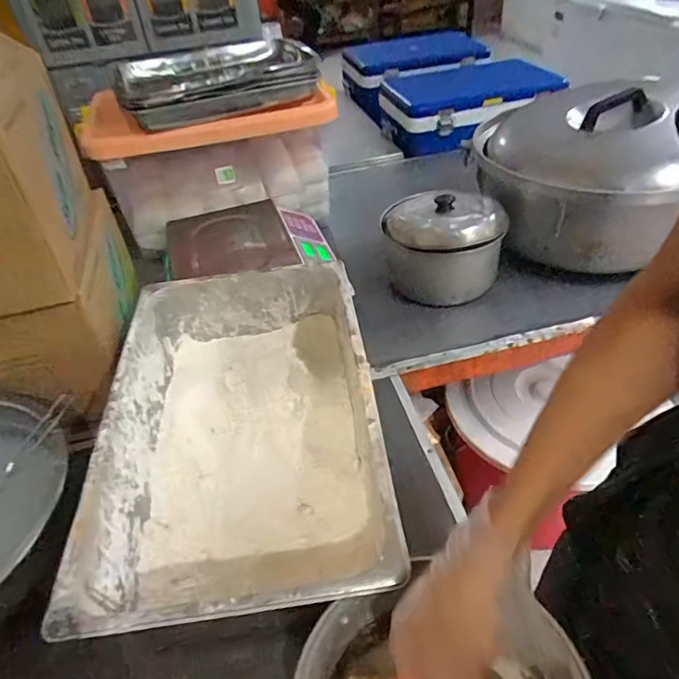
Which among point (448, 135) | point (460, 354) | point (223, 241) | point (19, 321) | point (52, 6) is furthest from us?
point (448, 135)

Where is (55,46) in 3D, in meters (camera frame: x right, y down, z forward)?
(-0.632, -0.651, 1.135)

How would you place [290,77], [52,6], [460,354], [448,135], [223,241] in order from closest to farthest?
1. [460,354]
2. [290,77]
3. [223,241]
4. [52,6]
5. [448,135]

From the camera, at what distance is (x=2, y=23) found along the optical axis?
1.418 metres

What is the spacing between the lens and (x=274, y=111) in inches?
38.86

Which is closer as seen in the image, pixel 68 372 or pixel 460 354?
pixel 68 372

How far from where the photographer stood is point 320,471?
69.5cm

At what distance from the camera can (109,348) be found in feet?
2.524

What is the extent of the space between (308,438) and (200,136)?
2.087ft

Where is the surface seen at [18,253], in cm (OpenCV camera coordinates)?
(-37.5, -10.0, 59.6)

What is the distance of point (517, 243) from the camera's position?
95.6cm

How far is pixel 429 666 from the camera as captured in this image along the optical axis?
36.5 cm

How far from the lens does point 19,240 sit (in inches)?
23.12

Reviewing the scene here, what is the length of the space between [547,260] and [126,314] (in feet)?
2.480

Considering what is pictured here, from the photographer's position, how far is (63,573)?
496mm

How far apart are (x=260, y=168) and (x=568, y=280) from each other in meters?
0.730

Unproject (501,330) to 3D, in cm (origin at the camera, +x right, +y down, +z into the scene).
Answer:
(31.2, -1.7, 98.4)

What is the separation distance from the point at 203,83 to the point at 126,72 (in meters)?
0.280

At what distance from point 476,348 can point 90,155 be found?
792 millimetres

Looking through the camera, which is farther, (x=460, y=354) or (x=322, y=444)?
(x=460, y=354)

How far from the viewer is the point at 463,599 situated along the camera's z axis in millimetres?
372

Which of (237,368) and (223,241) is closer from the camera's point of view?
(237,368)

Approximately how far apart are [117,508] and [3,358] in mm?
287
